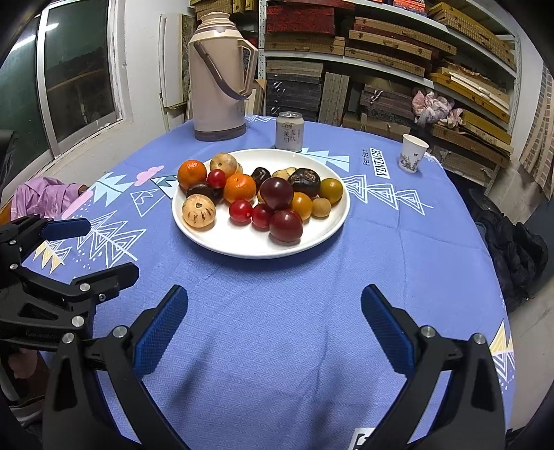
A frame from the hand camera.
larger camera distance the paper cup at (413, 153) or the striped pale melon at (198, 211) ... paper cup
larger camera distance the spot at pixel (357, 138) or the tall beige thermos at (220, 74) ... spot at pixel (357, 138)
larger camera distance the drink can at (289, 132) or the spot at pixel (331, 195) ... drink can at (289, 132)
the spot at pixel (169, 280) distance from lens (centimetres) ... 22
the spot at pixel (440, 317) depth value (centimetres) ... 18
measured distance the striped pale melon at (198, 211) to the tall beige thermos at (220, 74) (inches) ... 15
